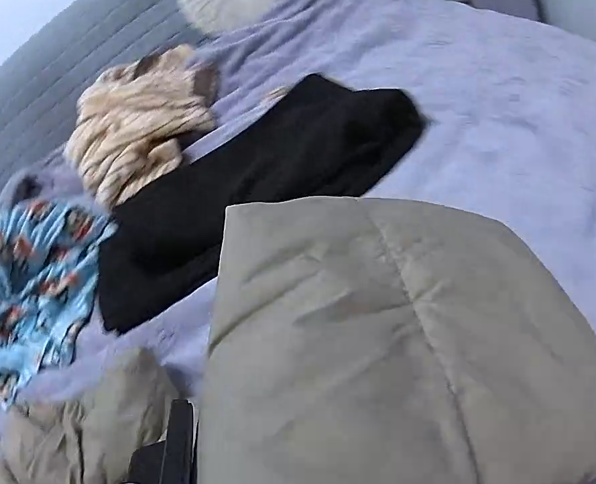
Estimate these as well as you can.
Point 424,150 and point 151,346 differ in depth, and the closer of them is point 151,346.
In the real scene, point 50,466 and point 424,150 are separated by 0.52 metres, point to point.
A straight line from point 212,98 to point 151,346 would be 0.68 metres long.
